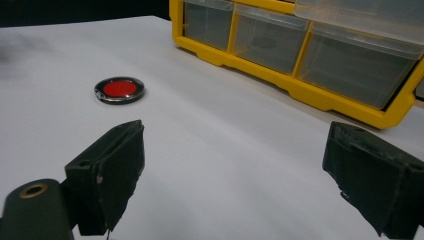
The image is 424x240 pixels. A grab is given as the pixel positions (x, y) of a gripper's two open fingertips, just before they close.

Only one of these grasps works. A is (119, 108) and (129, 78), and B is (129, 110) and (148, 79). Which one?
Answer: A

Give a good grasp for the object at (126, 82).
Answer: [[85, 95], [152, 88]]

